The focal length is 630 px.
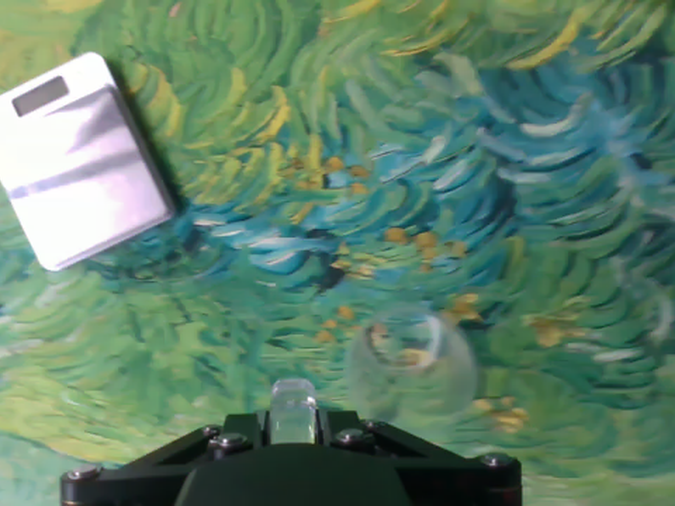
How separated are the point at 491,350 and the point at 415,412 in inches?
2.73

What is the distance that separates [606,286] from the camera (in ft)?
1.43

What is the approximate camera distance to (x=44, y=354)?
486mm

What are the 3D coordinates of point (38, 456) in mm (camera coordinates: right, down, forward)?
(-236, 161, 495)

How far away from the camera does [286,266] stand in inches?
18.05

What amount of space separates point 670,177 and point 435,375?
0.20 m

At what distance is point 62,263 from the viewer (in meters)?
0.47

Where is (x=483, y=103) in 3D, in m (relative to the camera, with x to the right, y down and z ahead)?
(0.098, -0.101, 0.434)

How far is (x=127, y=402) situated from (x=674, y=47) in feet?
1.49

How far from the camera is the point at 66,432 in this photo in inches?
19.30

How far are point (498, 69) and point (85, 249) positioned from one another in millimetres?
319

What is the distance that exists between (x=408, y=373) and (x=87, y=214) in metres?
0.26

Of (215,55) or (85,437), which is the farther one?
(85,437)

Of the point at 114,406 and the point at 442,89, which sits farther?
the point at 114,406

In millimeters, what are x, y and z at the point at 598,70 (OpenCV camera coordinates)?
(169, -118, 424)

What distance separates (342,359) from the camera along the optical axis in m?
0.46

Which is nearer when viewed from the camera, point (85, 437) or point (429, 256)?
point (429, 256)

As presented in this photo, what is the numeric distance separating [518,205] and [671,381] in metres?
0.15

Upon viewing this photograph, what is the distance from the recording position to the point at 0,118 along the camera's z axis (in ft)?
1.52

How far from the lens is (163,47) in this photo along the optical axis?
0.46 m

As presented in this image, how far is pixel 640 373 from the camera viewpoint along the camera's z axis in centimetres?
43.7
